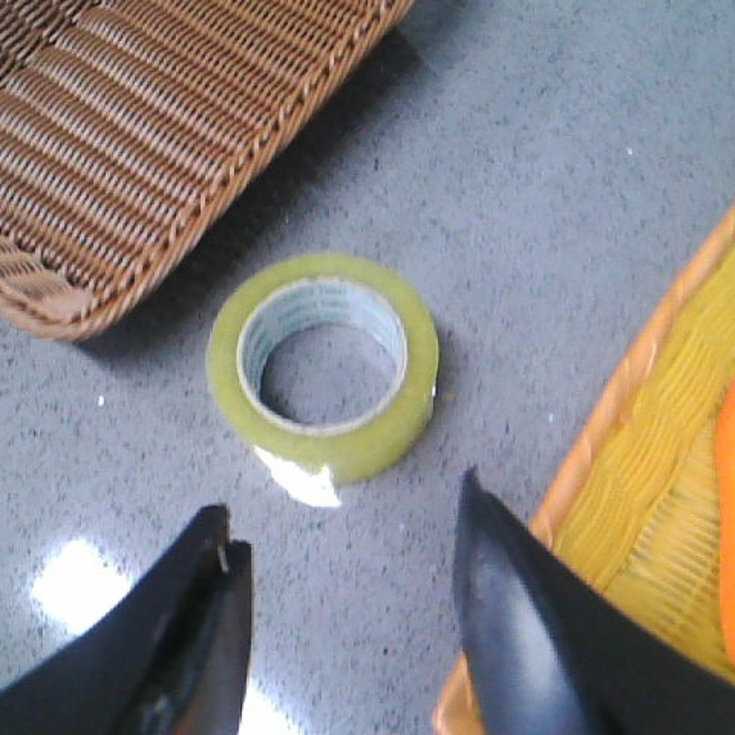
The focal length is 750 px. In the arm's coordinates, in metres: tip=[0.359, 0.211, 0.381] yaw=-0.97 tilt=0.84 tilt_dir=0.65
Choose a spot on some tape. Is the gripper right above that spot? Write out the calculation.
Tape: at (323, 363)
Where the gripper would land: (382, 683)
Gap right in the picture ≈ -0.025 m
Gap up in the picture ≈ 0.158 m
Picture right, in the arm's axes = (cos(yaw), sin(yaw)) = (cos(-0.97), sin(-0.97)) = (0.565, -0.825)
Picture up, in the arm's axes = (-sin(yaw), cos(yaw)) = (0.825, 0.565)
Move = gap right × picture right + gap up × picture up = -0.025 × (0.565, -0.825) + 0.158 × (0.825, 0.565) = (0.116, 0.110) m
Goal = tip + move = (0.359, 0.211) + (0.116, 0.110) = (0.475, 0.321) m
Distance to move = √(0.116² + 0.110²) = 0.160 m
Lined up (within 0.02 m)? 0.160 ≥ 0.02, so no
